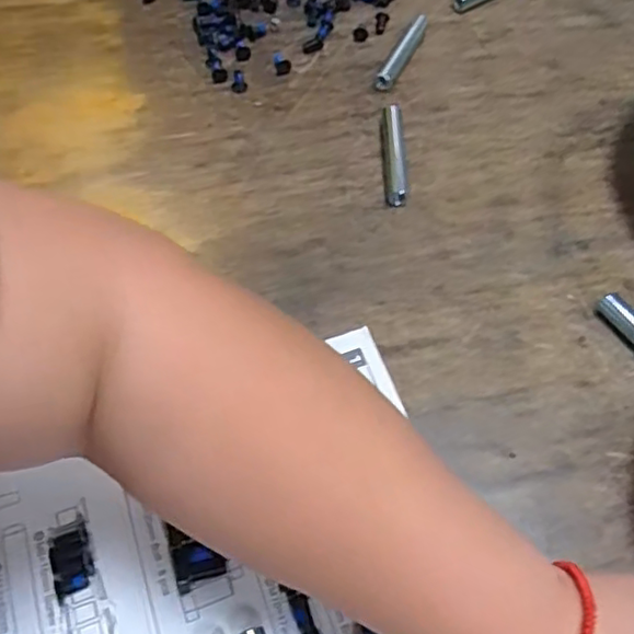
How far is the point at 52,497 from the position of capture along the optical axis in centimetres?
38.7

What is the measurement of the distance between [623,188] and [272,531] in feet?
1.313

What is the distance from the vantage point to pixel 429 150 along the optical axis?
52.4 cm

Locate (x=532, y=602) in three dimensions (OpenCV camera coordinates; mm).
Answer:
(83, 110, 259)

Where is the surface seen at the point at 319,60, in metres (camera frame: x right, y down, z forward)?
(0.002, -0.218, 0.573)

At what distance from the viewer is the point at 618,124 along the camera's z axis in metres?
0.540

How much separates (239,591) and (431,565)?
0.147m

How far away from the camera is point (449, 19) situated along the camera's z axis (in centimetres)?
60.4

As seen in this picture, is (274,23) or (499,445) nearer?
(499,445)

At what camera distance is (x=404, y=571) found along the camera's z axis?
25.4cm

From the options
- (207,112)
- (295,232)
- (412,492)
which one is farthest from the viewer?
(207,112)

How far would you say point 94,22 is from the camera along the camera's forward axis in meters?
0.596

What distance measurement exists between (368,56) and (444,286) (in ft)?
0.779

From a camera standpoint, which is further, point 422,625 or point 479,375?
point 479,375

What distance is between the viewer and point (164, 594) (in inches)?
14.27

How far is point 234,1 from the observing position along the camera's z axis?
23.62 inches

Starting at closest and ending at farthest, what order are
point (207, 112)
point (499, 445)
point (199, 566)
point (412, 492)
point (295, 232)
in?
1. point (412, 492)
2. point (199, 566)
3. point (499, 445)
4. point (295, 232)
5. point (207, 112)

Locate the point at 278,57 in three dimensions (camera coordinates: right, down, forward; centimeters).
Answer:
(-3.2, -21.9, 56.9)

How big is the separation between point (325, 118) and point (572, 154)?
7.76 inches

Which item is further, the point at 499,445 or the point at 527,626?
the point at 499,445

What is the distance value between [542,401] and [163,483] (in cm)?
26.2

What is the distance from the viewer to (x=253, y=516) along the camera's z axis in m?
0.249
